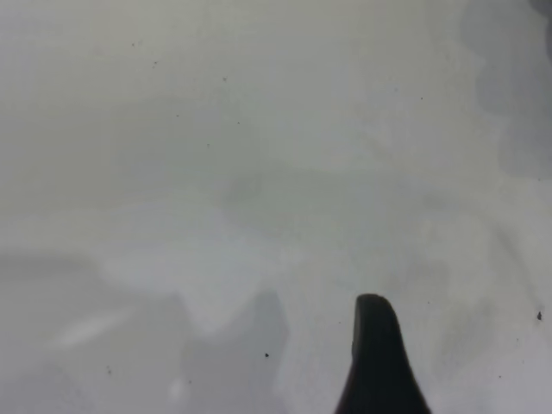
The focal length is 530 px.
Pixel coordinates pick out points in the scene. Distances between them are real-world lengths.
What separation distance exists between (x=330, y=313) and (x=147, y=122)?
0.352ft

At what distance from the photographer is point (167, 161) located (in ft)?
0.646

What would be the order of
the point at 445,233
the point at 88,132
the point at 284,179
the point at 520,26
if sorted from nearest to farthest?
the point at 88,132, the point at 284,179, the point at 445,233, the point at 520,26

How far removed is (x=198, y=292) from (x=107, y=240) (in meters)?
0.038

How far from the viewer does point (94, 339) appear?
0.173 meters

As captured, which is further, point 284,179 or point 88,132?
point 284,179

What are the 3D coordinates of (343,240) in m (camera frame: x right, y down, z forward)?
(0.027, 0.012, 0.235)

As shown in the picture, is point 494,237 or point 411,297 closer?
point 411,297

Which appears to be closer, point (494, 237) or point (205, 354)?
point (205, 354)

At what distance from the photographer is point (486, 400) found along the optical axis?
0.268 metres

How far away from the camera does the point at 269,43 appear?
234 mm

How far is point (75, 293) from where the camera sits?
172mm

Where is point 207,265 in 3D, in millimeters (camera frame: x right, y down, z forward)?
(-28, 20, 198)

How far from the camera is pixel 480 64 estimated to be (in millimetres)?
316

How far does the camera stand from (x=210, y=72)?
21.5 cm

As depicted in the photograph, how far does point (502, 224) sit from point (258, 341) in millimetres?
170

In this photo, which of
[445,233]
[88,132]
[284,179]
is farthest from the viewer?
[445,233]

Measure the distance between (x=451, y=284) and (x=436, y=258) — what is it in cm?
1.6

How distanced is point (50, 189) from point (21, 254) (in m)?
0.023

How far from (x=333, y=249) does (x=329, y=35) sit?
104 mm

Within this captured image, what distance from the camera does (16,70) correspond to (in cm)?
17.6

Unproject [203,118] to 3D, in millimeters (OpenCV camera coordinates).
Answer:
(-31, -37, 208)

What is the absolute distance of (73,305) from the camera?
0.171m
